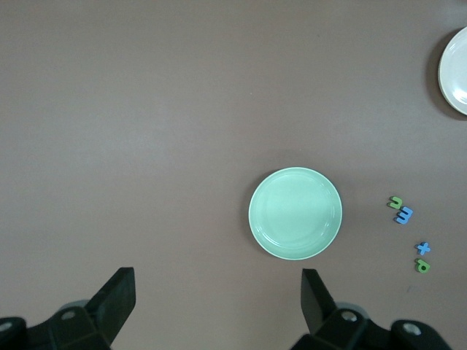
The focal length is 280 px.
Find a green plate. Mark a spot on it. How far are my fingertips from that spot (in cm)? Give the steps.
Where the fingertips would meet: pixel (218, 284), depth ≈ 16.4 cm
Green plate: pixel (294, 214), depth ≈ 61.8 cm
Forward = object depth − fingertip depth = 61.8 − 16.4 = 45.4 cm
Right of the fingertips ≈ 13.8 cm
Down from the fingertips ≈ 1.6 cm
Total distance = √(forward² + right² + down²) = √(45.4² + 13.8² + 1.6²) = 47.5 cm
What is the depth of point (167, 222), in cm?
61.9
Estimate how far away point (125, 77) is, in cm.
59.2
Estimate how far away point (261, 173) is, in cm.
61.6
